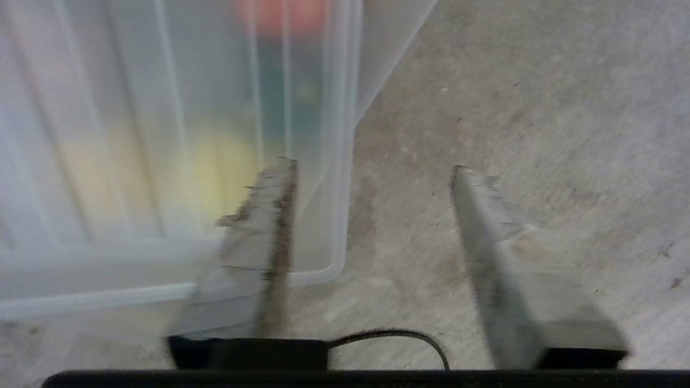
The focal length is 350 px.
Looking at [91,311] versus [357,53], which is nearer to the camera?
[357,53]

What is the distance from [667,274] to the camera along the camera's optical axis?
0.458 m

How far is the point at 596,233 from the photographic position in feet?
1.264

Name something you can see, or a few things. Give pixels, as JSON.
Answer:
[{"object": "clear box", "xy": [161, 161]}]

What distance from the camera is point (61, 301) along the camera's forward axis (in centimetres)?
28.2

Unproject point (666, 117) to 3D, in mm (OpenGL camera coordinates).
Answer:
(301, 75, -323)

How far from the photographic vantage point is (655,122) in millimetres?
323

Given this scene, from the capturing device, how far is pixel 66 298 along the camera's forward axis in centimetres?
28.2

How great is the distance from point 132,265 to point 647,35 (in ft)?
1.503

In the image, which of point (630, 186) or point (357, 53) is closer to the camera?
point (357, 53)

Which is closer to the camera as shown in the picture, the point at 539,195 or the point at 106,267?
the point at 106,267

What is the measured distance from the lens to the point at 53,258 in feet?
0.861

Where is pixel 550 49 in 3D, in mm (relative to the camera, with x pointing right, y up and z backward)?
(159, 115, -268)

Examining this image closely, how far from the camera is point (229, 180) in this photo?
268 mm

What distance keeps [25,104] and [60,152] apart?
32 millimetres

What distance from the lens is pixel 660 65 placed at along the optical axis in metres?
0.294

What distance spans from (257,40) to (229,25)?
1.9cm

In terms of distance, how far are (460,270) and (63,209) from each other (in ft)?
1.182
